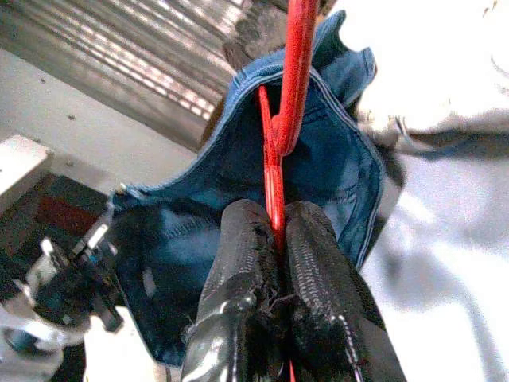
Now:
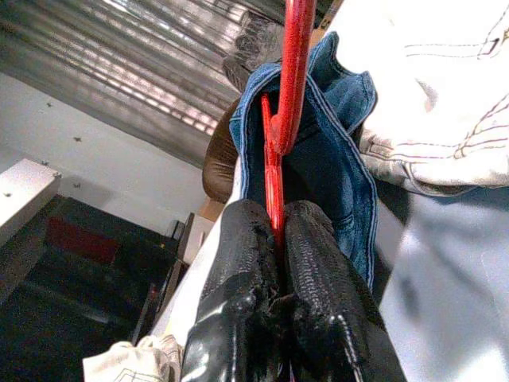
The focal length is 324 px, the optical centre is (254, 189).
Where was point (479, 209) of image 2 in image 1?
[465, 161]
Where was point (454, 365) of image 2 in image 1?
[435, 285]
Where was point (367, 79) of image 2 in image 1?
[369, 55]
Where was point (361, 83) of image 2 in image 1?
[363, 58]
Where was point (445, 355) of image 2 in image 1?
[429, 279]
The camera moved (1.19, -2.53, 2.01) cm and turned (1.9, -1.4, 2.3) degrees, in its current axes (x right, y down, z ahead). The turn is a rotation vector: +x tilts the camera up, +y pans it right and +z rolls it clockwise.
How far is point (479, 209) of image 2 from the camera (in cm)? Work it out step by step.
Match in image 1: (465, 161)
Lens distortion: small
With the camera's turn undone = (465, 161) rotated by (-1.9, 1.4, -2.3) degrees = (475, 163)
Parallax in y = 163 - 209 = -46 px
Pixels from centre = 163 - 189 = -26 px
Depth = (focal length * move down - pixels from centre * move ahead) / parallax = (324 * (-2.53) - (-26) * 2.01) / (-46) = (-819.72 - (-52.26)) / (-46) = -767.46 / (-46) = 16.7 cm
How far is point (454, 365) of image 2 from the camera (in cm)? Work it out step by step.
Match in image 1: (435, 285)
Lens distortion: small
With the camera's turn undone = (435, 285) rotated by (-1.9, 1.4, -2.3) degrees = (451, 291)
Parallax in y = 291 - 365 = -74 px
Pixels from centre = 291 - 189 = 102 px
Depth = (focal length * move down - pixels from centre * move ahead) / parallax = (324 * (-2.53) - 102 * 2.01) / (-74) = (-819.72 - 205.02) / (-74) = -1024.74 / (-74) = 13.8 cm
